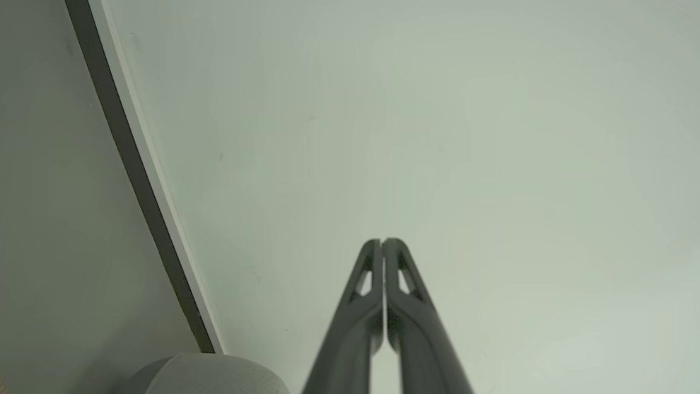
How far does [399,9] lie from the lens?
54.7 centimetres

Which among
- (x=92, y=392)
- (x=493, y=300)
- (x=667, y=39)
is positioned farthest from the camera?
(x=493, y=300)

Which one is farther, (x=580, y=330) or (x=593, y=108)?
(x=580, y=330)

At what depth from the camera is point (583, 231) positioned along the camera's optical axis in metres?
0.685

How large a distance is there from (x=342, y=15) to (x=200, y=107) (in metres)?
0.299

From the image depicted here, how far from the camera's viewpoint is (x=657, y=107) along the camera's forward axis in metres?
0.563

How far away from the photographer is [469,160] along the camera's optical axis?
645 millimetres

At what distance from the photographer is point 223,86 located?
62.7cm

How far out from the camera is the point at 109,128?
26.60 inches

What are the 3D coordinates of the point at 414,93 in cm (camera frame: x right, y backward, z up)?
(11.3, -60.1, 17.8)

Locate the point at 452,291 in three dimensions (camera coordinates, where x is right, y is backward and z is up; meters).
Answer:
(0.244, -0.789, -0.224)

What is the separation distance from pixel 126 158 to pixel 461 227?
2.250ft

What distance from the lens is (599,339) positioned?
0.814 m

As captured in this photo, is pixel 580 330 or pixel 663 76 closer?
pixel 663 76

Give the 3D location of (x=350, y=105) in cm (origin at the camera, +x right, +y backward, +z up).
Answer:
(0.2, -62.1, 16.2)

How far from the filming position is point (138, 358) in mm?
723

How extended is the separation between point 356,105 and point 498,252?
0.435m

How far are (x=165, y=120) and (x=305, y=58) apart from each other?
28.9 cm

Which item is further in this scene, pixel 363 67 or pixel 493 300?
pixel 493 300

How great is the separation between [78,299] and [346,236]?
486mm

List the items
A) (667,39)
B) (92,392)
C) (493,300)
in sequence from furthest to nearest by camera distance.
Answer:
1. (493,300)
2. (92,392)
3. (667,39)

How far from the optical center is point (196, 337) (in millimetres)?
932

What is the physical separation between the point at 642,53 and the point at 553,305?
0.558m
